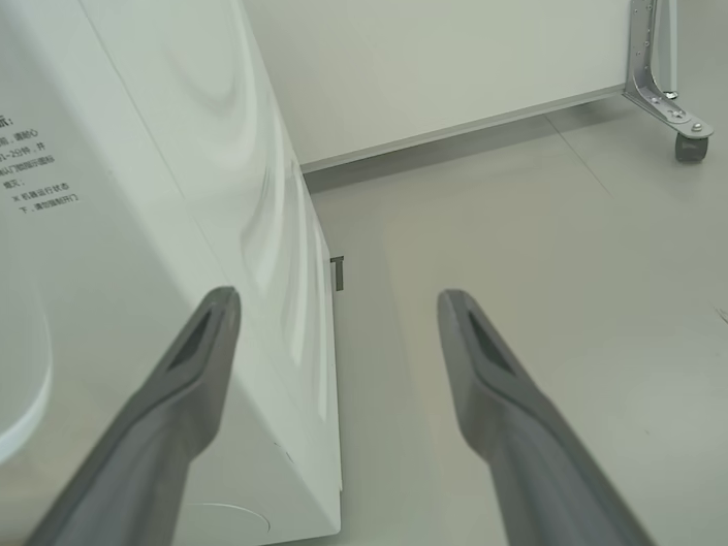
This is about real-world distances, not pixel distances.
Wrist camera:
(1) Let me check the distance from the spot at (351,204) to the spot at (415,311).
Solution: 0.286 meters.
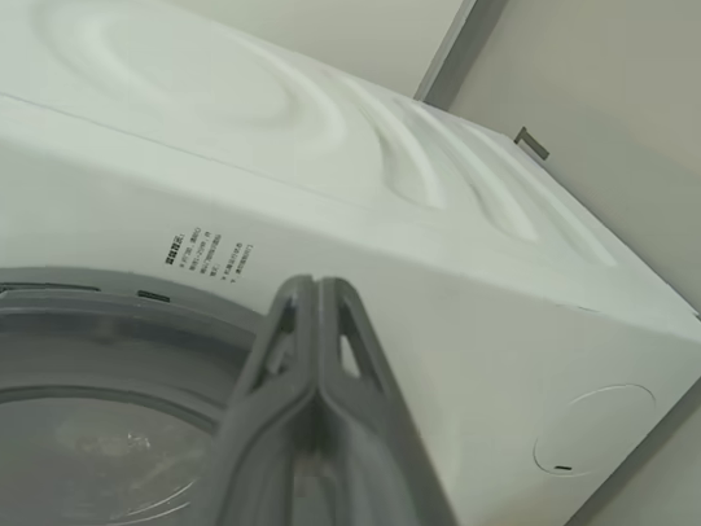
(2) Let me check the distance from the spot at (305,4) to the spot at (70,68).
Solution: 0.503 meters.
